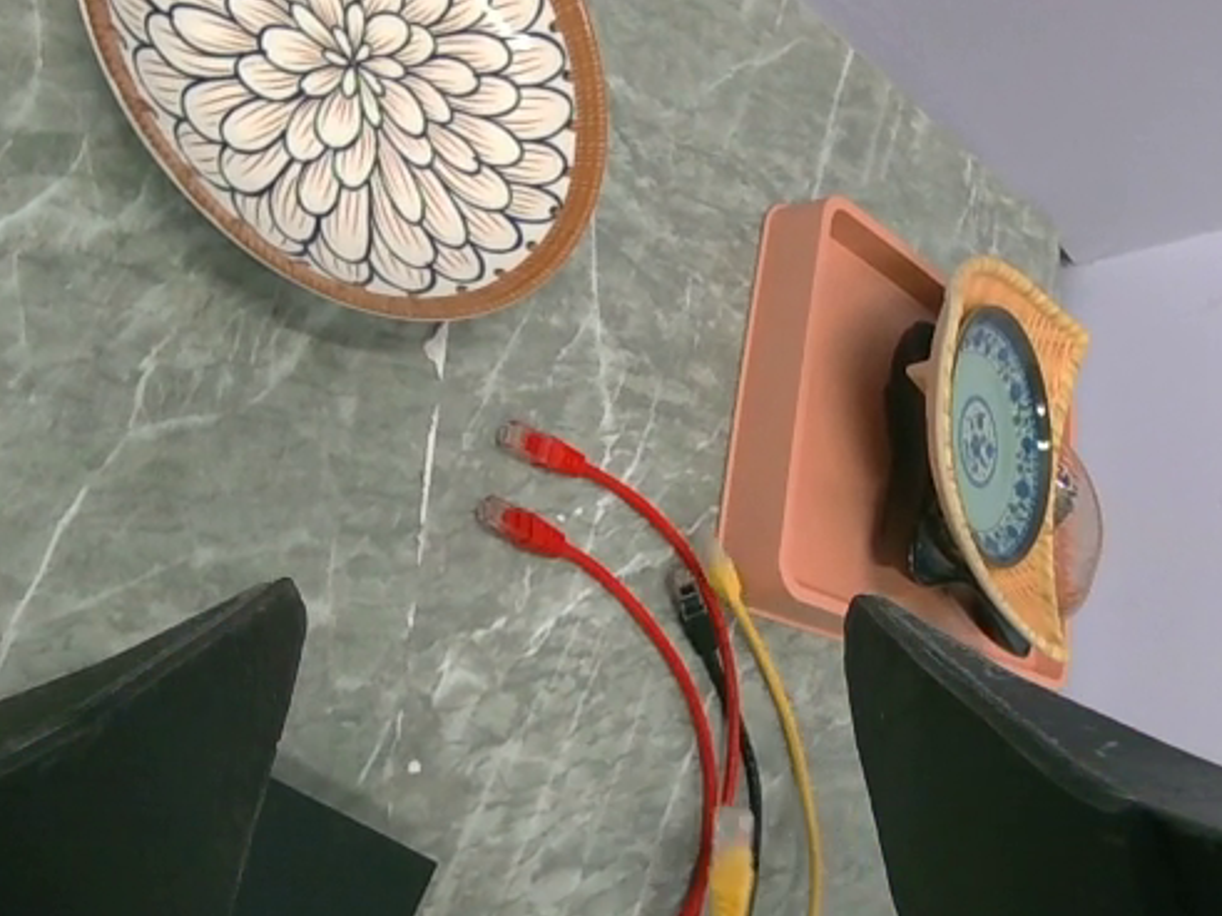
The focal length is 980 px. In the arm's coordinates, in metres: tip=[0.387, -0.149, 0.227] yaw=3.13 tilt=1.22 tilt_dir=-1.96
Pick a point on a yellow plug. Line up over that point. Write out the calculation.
Yellow plug: pixel (735, 825)
Going straight down, the gripper lands at: (107, 634)
Gap right in the image ≈ 0.293 m
Gap up in the image ≈ -0.082 m
Image right, in the arm's axes = (cos(yaw), sin(yaw)) = (cos(3.13), sin(3.13)) = (-1.000, 0.012)
Image up, in the arm's axes = (-sin(yaw), cos(yaw)) = (-0.012, -1.000)
Move = gap right * image right + gap up * image up = 0.293 * (-1.000, 0.012) + (-0.082) * (-0.012, -1.000) = (-0.292, 0.086) m
Target = tip + move = (0.387, -0.149) + (-0.292, 0.086) = (0.095, -0.063) m
Distance to move = sqrt((-0.292)^2 + 0.086^2) = 0.304 m
Lined up before moving (within 0.02 m)? 0.304 >= 0.02, so no
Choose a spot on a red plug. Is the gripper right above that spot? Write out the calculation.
Red plug: pixel (528, 444)
Going straight down, the gripper lands at: (107, 634)
Gap right in the image ≈ 0.153 m
Gap up in the image ≈ 0.084 m
Image right, in the arm's axes = (cos(yaw), sin(yaw)) = (cos(3.13), sin(3.13)) = (-1.000, 0.012)
Image up, in the arm's axes = (-sin(yaw), cos(yaw)) = (-0.012, -1.000)
Move = gap right * image right + gap up * image up = 0.153 * (-1.000, 0.012) + 0.084 * (-0.012, -1.000) = (-0.154, -0.082) m
Target = tip + move = (0.387, -0.149) + (-0.154, -0.082) = (0.233, -0.231) m
Distance to move = sqrt((-0.154)^2 + (-0.082)^2) = 0.174 m
Lined up (within 0.02 m)? 0.174 >= 0.02, so no
